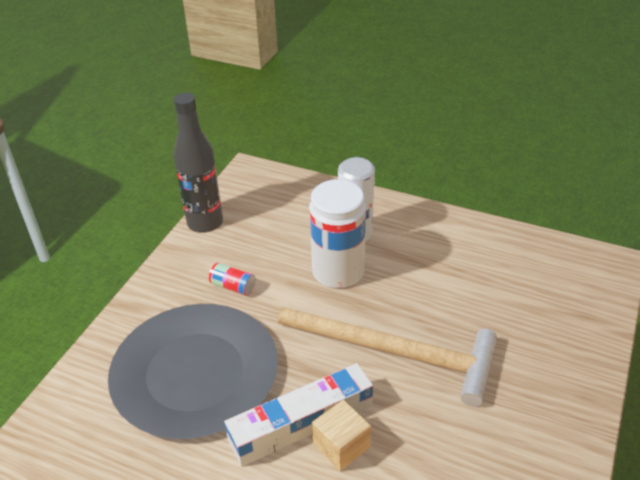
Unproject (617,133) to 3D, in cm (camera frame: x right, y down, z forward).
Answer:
(101.0, -36.2, 253.9)

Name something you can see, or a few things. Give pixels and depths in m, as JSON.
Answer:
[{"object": "battery", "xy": [231, 279], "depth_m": 1.079}, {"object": "jar", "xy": [338, 233], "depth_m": 1.021}]

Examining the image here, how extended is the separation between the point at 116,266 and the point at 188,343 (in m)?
1.164

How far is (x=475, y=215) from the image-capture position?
3.983ft

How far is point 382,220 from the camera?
3.971 ft

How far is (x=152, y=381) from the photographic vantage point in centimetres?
97.8

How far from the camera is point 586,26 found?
3.115 m

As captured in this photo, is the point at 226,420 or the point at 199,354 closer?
the point at 226,420

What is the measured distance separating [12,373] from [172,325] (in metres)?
0.999

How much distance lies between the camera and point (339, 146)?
252.2 cm

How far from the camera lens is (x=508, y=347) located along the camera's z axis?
101.1 cm

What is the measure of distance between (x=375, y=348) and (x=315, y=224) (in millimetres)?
187

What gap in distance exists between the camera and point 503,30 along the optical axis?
10.191 feet

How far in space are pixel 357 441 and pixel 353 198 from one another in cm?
32.8

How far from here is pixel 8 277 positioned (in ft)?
6.872

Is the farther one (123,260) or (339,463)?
(123,260)

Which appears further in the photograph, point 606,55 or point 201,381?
point 606,55

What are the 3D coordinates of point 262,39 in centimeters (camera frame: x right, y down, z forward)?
(-22.0, -76.7, 285.9)
